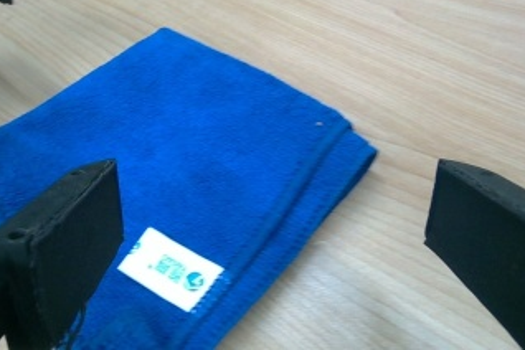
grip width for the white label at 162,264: 20 mm
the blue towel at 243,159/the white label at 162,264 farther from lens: the blue towel
